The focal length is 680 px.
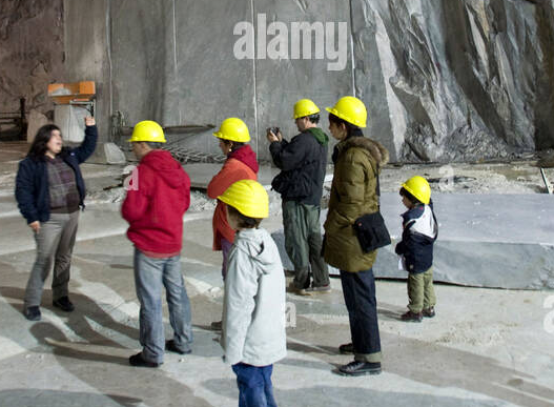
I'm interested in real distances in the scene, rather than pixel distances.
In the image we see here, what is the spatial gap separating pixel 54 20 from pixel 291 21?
1380 cm

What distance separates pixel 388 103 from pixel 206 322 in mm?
5630

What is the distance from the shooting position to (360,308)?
11.4 feet

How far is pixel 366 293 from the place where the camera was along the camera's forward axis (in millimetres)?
3441

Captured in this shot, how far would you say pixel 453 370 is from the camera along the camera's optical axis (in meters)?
3.44

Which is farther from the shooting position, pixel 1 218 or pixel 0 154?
pixel 0 154

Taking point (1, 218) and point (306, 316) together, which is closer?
point (306, 316)

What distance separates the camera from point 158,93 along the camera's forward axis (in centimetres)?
1187

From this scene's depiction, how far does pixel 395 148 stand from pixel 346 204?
574 cm

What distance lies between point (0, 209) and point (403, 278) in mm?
4805

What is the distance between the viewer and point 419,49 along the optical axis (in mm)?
9122

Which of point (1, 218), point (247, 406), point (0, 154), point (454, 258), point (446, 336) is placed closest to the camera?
point (247, 406)

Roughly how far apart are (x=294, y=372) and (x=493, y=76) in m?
6.34

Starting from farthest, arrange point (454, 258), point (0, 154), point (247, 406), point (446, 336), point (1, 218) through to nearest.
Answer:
point (0, 154) > point (1, 218) > point (454, 258) > point (446, 336) > point (247, 406)

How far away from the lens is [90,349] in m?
3.90

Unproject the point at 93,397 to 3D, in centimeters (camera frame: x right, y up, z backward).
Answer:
(-82, -84, -326)

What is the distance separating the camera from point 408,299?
14.9ft

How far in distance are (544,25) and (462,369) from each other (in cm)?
601

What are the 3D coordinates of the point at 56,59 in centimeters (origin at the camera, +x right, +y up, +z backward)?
(-704, 463, -2149)

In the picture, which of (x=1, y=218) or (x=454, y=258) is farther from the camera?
(x=1, y=218)

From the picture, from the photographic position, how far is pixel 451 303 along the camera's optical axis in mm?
4534

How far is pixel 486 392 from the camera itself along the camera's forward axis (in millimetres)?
3168

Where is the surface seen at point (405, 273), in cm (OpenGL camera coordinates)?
(93, -49, -509)
